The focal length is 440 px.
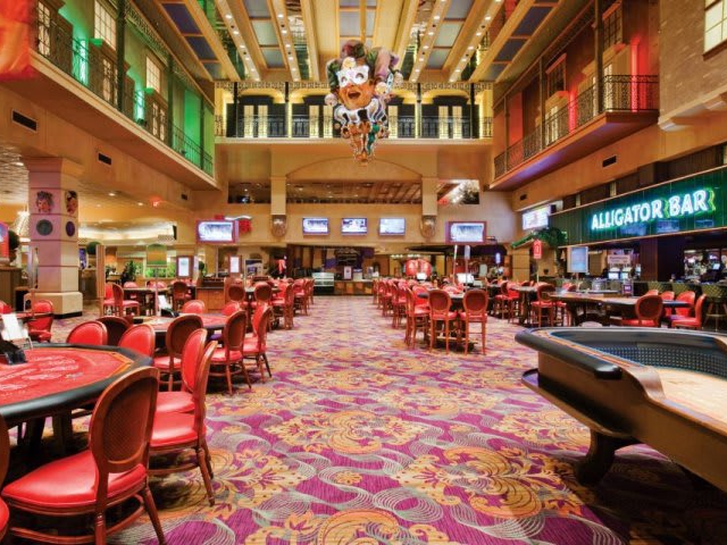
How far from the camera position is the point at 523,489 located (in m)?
2.32

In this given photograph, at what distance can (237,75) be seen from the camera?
15987 mm

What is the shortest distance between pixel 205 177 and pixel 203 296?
6330 mm

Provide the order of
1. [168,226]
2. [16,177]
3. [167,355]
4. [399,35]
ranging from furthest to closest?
[168,226] > [399,35] > [16,177] > [167,355]

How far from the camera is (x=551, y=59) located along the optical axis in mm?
13914

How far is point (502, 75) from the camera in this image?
1578 centimetres

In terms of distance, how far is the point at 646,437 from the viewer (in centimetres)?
165

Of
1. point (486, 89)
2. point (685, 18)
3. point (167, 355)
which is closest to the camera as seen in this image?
point (167, 355)

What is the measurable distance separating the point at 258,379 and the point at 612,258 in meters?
10.5

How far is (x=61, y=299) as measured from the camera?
9298 millimetres

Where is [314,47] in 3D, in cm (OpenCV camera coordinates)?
(-159, -724, 1418)

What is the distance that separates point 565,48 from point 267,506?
49.3 feet

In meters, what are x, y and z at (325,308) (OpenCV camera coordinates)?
(-1.17, 1.10, 13.57)

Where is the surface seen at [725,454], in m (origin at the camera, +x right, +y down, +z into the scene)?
(1.02, 0.51, 1.26)

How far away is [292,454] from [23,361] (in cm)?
154

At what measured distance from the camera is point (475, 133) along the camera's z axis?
17.7 m

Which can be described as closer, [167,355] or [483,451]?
[483,451]

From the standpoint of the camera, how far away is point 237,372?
15.1ft

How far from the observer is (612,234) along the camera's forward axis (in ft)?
37.1

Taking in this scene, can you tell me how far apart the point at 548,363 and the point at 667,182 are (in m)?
9.21

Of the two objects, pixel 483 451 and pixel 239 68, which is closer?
pixel 483 451

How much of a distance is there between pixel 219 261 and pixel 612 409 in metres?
19.3

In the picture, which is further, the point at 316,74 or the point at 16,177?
the point at 316,74
